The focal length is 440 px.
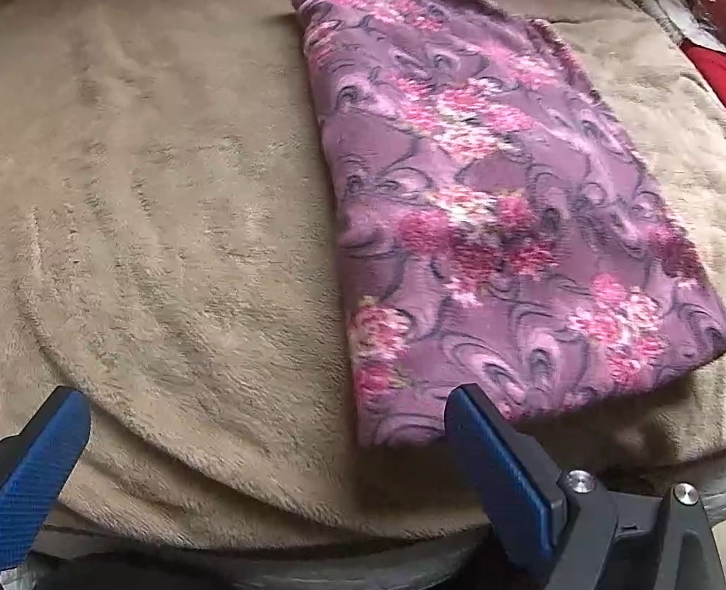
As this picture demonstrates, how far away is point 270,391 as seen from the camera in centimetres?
19.2

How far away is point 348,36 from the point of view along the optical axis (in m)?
0.236

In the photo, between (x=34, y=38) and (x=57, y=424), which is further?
(x=34, y=38)

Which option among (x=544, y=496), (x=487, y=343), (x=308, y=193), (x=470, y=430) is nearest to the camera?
(x=544, y=496)

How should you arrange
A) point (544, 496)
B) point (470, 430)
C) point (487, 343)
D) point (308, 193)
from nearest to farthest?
point (544, 496), point (470, 430), point (487, 343), point (308, 193)

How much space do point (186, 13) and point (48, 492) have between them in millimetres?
383

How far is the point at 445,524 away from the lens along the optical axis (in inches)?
7.28

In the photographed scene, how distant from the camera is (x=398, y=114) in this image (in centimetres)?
21.5

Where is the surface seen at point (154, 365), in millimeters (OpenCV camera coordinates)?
(-97, 35, 190)

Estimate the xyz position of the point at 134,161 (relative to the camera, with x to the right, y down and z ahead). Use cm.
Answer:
(-13.4, -8.0, 22.8)

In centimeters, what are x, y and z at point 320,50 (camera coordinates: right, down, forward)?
(-2.0, -14.5, 23.3)

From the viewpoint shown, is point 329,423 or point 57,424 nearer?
point 57,424

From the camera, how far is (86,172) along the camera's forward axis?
0.732 feet

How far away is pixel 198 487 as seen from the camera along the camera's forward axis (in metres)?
0.177

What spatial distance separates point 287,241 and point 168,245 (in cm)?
6.3

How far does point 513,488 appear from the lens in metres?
0.085

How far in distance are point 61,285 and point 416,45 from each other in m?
0.259

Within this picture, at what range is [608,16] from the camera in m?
0.427

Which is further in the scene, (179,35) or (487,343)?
(179,35)

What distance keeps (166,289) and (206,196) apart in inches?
2.22

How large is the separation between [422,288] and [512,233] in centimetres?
5.3

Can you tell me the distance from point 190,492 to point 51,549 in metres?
0.124

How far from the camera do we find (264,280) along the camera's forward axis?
208 millimetres
